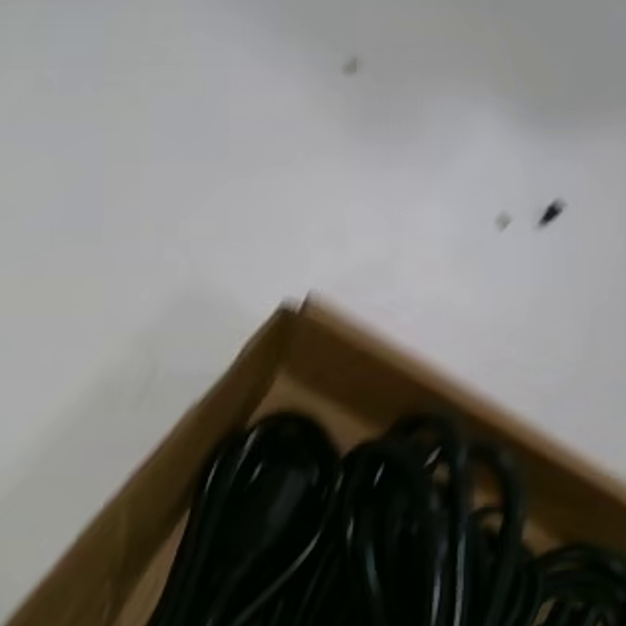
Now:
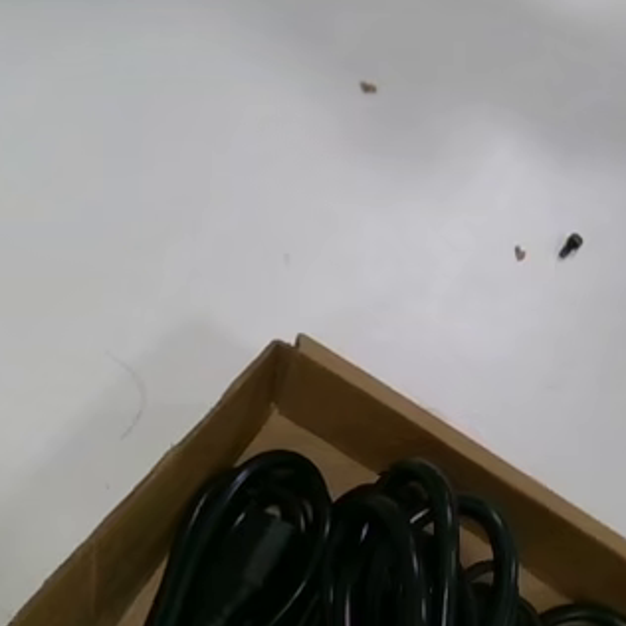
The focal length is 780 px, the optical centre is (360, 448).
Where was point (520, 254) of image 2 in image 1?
[503, 222]
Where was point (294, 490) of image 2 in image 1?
[304, 447]
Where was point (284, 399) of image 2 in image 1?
[291, 361]
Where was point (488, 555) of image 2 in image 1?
[491, 500]
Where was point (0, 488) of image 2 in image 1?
[22, 456]
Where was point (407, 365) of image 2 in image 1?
[401, 330]
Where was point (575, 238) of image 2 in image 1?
[556, 205]
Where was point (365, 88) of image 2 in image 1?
[349, 68]
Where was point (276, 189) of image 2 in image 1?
[269, 166]
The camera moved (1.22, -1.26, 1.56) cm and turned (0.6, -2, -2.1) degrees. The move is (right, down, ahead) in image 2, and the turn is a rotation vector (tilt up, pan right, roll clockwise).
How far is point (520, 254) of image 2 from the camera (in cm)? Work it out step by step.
Same point in image 1: (503, 222)
Lens distortion: small
Without the rotation = (503, 222) rotated by (-0.6, 2, 2.1) degrees = (539, 235)
Disparity in x = 539 − 520 = 19 px
Pixels from centre = 539 − 360 = 179 px
Depth = (focal length × move right − pixels from centre × move ahead) / disparity = (780 × 1.22 − 179 × 1.56) / 19 = (951.6 − 279.24) / 19 = 672.36 / 19 = 35.4 cm
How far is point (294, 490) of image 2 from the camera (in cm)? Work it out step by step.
Same point in image 1: (304, 447)
Lens distortion: small
Without the rotation = (304, 447) rotated by (-0.6, 2, 2.1) degrees = (331, 454)
Disparity in x = 331 − 294 = 37 px
Pixels from centre = 331 − 360 = -29 px
Depth = (focal length × move right − pixels from centre × move ahead) / disparity = (780 × 1.22 − (-29) × 1.56) / 37 = (951.6 − (-45.24)) / 37 = 996.84 / 37 = 26.9 cm
